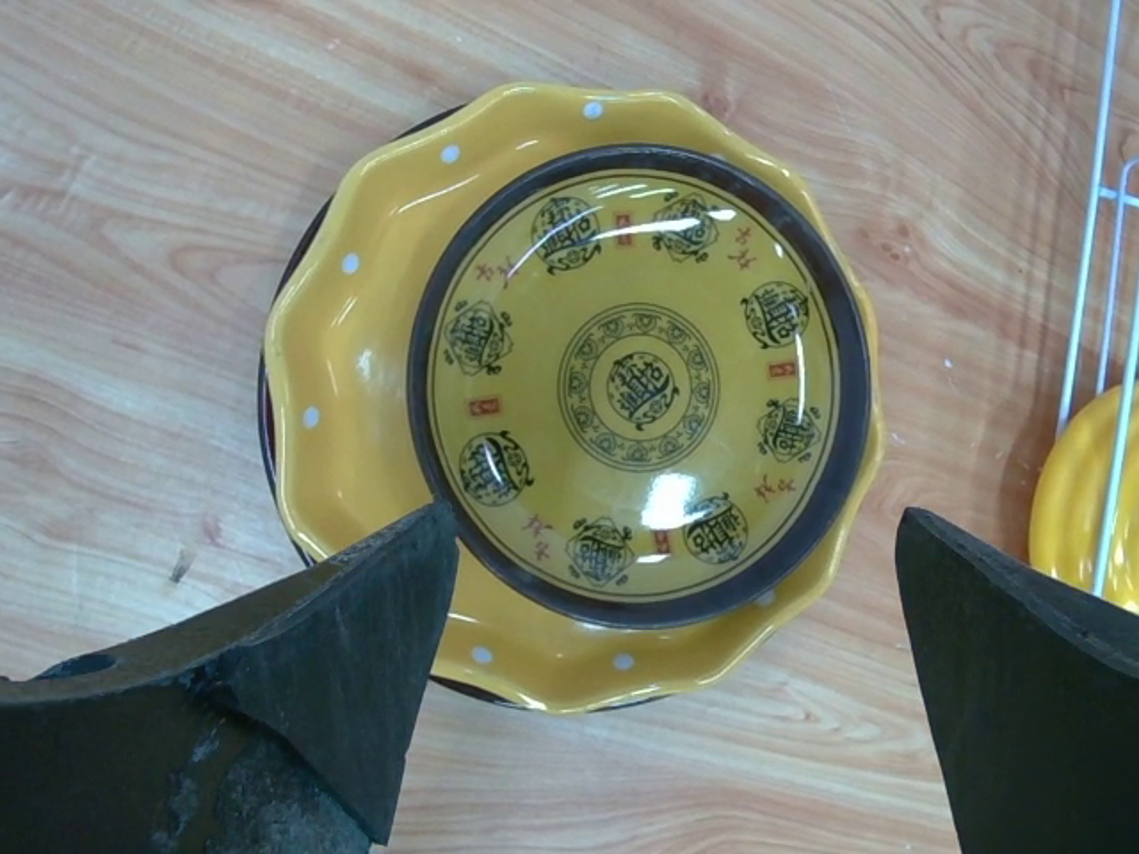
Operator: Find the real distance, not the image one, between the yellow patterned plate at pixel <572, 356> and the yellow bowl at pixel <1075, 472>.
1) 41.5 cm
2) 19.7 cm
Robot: 2)
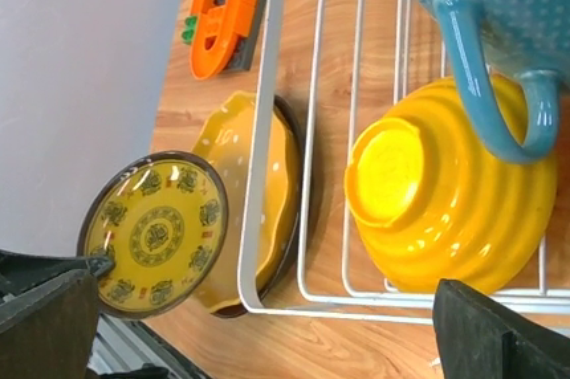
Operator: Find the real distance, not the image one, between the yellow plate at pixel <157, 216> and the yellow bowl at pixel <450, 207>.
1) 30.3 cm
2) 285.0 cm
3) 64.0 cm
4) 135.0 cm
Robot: 1)
